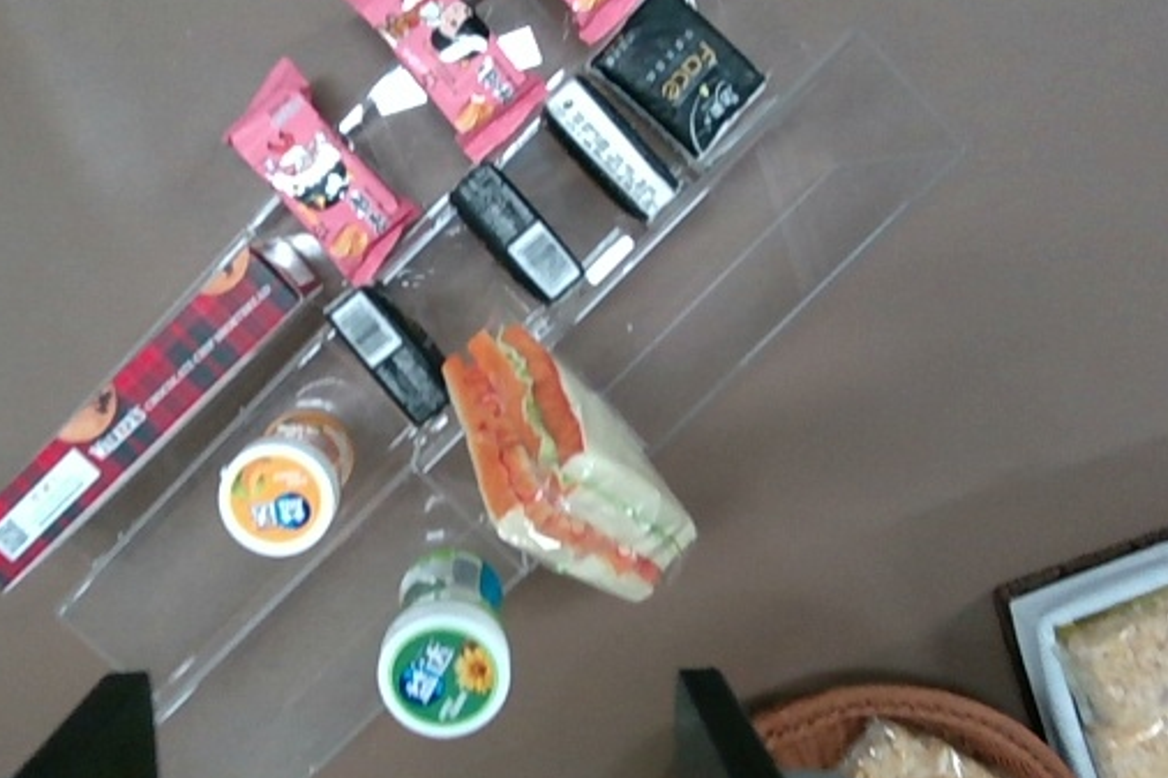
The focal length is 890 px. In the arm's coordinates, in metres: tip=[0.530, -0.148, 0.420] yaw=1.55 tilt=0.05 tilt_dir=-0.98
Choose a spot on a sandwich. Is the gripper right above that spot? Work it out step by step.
Sandwich: at (573, 492)
Where the gripper would land: (478, 416)
Gap right in the picture ~ 0.036 m
Gap up in the picture ~ -0.019 m
Picture right, in the arm's axes = (cos(yaw), sin(yaw)) = (cos(1.55), sin(1.55)) = (0.021, 1.000)
Picture up, in the arm's axes = (-sin(yaw), cos(yaw)) = (-1.000, 0.021)
Move = gap right * picture right + gap up * picture up = 0.036 * (0.021, 1.000) + (-0.019) * (-1.000, 0.021) = (0.020, 0.036) m
Target = tip + move = (0.530, -0.148) + (0.020, 0.036) = (0.550, -0.112) m
Length of the move = sqrt(0.020**2 + 0.036**2) = 0.041 m
Lined up (within 0.02 m)? 0.041 >= 0.02, so no
